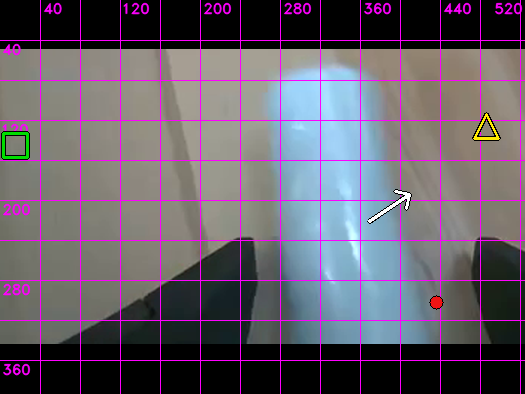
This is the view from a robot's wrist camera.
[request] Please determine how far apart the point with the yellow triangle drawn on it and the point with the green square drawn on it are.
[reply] approx 11.4cm
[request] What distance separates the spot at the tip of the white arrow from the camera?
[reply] Estimated at 11.2cm.
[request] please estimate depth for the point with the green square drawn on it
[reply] Around 12.0cm.
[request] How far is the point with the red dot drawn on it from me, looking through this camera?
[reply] I'd say 10.5cm.
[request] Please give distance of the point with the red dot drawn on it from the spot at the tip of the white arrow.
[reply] Close to 2.5cm.
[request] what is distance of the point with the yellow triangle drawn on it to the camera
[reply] Somewhere near 11.6cm.
